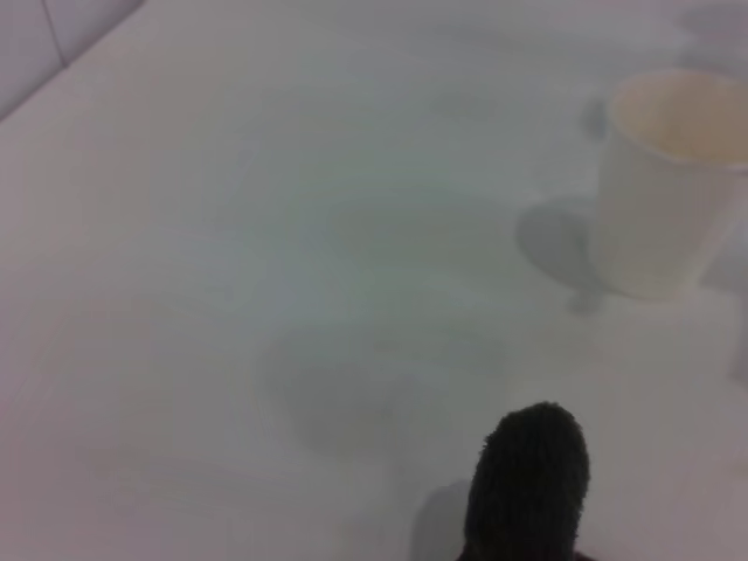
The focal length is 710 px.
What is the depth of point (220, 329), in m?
0.307
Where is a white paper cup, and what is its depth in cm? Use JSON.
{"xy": [673, 166], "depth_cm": 26.5}
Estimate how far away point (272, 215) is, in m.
0.360
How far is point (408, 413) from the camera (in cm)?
28.0
